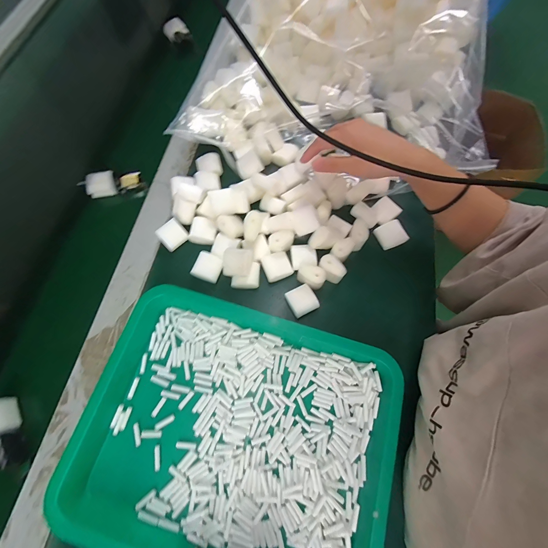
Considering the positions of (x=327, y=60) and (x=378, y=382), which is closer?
(x=378, y=382)

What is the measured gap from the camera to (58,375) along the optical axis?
1.337 ft

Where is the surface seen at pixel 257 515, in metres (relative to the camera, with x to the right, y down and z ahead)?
(-0.017, 0.249, 0.279)

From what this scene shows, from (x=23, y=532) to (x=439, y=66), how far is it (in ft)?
2.730

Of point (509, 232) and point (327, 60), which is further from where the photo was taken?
point (327, 60)

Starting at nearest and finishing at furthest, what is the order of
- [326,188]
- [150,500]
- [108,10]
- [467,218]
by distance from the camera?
[150,500]
[467,218]
[326,188]
[108,10]

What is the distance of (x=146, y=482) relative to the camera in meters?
0.292

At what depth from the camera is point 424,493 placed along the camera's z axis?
9.26 inches

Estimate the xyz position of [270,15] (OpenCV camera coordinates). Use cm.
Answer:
(-0.5, -44.2, 46.2)

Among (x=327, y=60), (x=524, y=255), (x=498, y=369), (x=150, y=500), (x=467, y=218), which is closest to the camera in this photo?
(x=498, y=369)

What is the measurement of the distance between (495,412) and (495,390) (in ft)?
0.053

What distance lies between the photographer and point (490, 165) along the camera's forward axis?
353mm

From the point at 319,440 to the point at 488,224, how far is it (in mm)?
320

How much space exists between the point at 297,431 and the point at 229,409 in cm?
8.3

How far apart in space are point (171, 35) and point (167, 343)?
619 millimetres

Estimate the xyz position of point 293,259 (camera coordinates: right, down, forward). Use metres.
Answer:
(0.027, -0.019, 0.375)

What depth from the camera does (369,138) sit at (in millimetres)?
298

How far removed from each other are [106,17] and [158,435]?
1.207 metres

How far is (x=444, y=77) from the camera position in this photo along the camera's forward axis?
1.492 feet

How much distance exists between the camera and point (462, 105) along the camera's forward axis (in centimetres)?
37.4

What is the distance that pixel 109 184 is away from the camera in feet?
1.398

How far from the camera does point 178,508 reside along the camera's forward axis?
0.283m

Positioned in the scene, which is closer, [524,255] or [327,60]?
[524,255]
